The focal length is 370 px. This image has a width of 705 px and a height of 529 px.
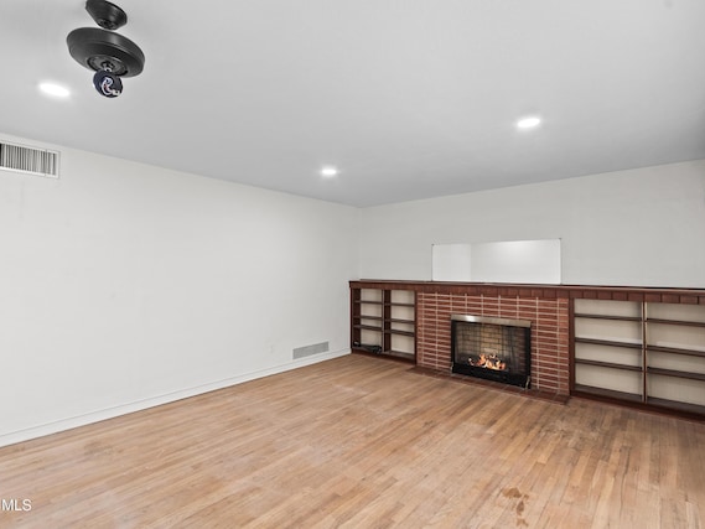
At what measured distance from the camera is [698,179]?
4.03 metres

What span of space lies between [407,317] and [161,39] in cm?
529

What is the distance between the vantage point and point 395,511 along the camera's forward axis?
2.28m

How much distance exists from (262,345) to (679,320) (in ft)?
16.0

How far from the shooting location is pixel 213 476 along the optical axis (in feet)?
8.65

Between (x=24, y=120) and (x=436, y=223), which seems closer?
(x=24, y=120)

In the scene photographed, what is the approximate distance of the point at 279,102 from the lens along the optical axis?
251 cm

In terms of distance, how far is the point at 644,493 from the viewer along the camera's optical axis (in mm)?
2510

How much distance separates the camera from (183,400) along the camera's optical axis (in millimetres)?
4195

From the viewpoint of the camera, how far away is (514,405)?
13.6 ft

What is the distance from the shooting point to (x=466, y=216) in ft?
18.4

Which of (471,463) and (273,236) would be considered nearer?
(471,463)

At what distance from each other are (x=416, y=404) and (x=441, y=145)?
2721 millimetres

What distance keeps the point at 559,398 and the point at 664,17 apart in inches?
153

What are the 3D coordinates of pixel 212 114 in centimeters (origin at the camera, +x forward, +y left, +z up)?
(270, 103, 110)

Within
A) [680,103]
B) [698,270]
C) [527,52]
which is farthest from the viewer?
[698,270]

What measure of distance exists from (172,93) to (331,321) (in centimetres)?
448

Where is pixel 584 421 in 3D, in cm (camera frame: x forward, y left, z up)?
(374, -228, -155)

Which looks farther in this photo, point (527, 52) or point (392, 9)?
point (527, 52)

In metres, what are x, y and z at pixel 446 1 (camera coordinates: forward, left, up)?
(1.57, -0.39, 1.10)

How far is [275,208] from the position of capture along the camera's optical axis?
17.7ft

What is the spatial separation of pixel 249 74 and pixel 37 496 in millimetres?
3007

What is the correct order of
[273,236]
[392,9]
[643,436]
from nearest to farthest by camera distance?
[392,9], [643,436], [273,236]
